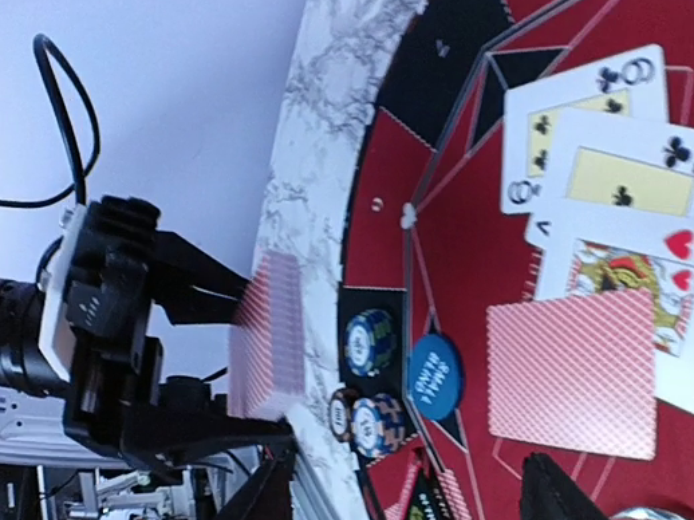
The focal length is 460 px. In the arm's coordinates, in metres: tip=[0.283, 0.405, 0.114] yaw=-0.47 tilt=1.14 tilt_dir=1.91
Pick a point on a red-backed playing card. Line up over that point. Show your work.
Red-backed playing card: at (571, 358)
Spot straight below the gripper: (636, 419)
Offset right in the picture ≈ -0.030 m
Offset up in the picture ≈ 0.024 m
Picture right, in the arm's axes = (cos(yaw), sin(yaw)) = (cos(-0.47), sin(-0.47)) = (0.892, -0.453)
Picture up, in the arm's axes = (-sin(yaw), cos(yaw)) = (0.453, 0.892)
Move = offset right × picture right + offset up × picture up = -0.030 × (0.892, -0.453) + 0.024 × (0.453, 0.892) = (-0.016, 0.035) m
New position = tip + move = (0.283, 0.405) + (-0.016, 0.035) = (0.267, 0.440) m
Length of the move = √((-0.016)² + 0.035²) = 0.038 m
Lined up before moving (within 0.02 m)? 0.038 ≥ 0.02, so no
